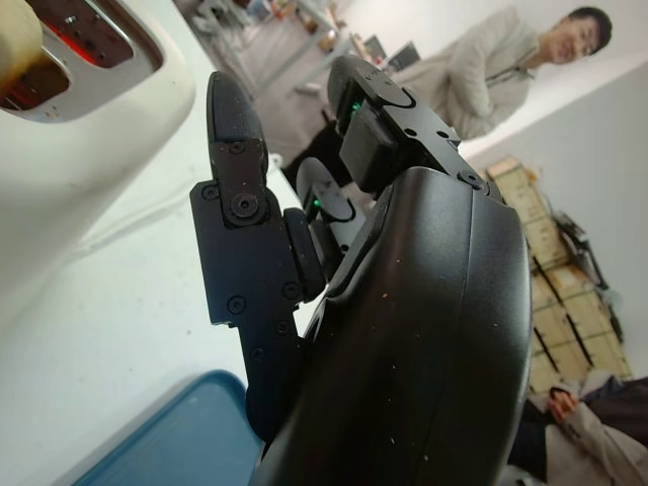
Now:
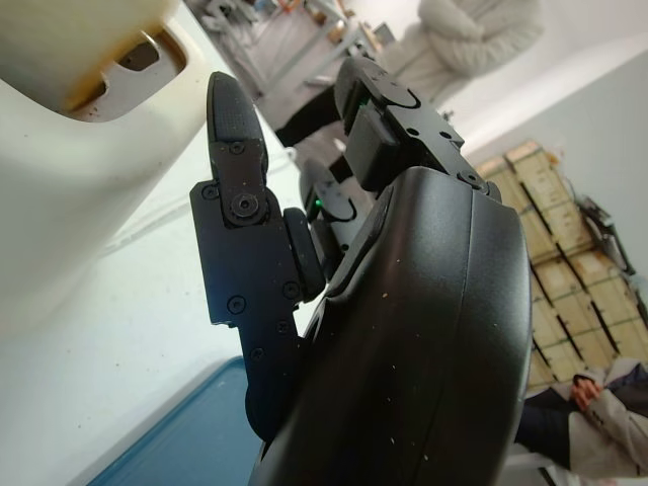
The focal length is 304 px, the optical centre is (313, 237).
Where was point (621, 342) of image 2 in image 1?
[594, 355]
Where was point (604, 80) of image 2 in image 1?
[583, 101]
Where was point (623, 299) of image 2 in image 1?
[596, 312]
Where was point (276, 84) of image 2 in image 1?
[266, 89]
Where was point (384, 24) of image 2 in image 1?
[374, 37]
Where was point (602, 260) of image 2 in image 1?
[577, 275]
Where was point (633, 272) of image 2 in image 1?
[606, 287]
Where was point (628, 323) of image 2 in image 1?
[601, 336]
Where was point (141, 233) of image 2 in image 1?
[113, 238]
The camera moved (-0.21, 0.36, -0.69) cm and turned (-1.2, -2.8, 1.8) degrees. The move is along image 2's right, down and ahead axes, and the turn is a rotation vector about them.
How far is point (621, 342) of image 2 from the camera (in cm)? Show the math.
Same point in image 1: (594, 355)
Lens distortion: too large to triangulate
Depth: about 226.5 cm
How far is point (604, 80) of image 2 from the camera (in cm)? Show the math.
Same point in image 1: (583, 101)
Lens distortion: too large to triangulate
Depth: about 222.9 cm
